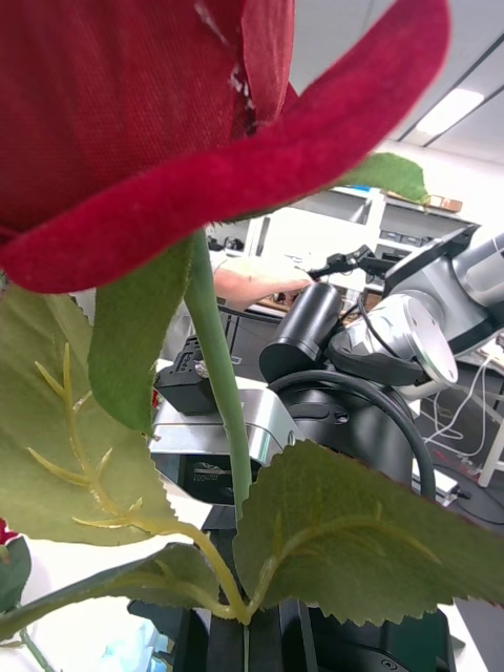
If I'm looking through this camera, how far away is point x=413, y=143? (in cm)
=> approximately 453.5 centimetres
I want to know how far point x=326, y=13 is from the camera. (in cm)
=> approximately 297.3 centimetres
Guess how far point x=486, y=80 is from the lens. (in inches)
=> approximately 128.6 inches
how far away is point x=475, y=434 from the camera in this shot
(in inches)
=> approximately 128.8 inches
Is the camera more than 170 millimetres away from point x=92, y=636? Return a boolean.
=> true
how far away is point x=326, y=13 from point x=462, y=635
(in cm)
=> approximately 369.6 centimetres
